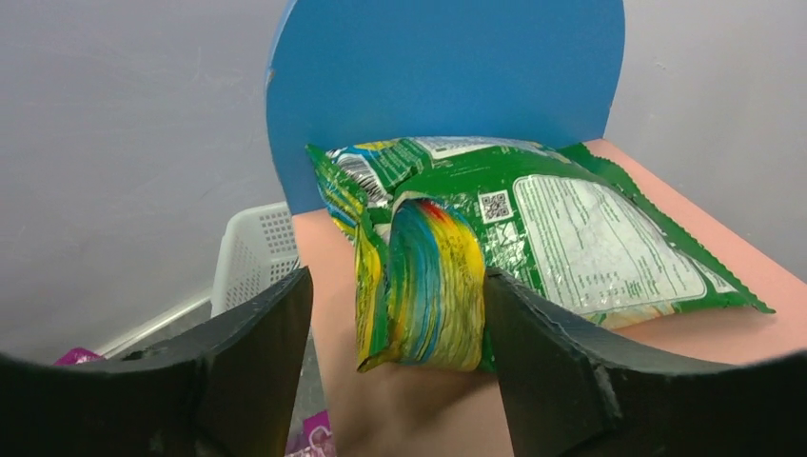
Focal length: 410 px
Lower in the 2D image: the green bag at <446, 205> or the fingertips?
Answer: the fingertips
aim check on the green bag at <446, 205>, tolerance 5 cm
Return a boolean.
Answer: true
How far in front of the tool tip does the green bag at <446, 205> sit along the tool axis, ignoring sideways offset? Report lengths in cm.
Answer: 2.7
